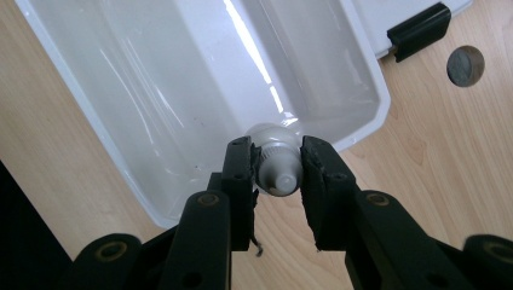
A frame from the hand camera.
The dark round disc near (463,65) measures 50 millimetres across.
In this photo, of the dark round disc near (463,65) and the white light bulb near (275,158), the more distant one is the dark round disc.
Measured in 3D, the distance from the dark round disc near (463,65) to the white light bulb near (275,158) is 340 millimetres.
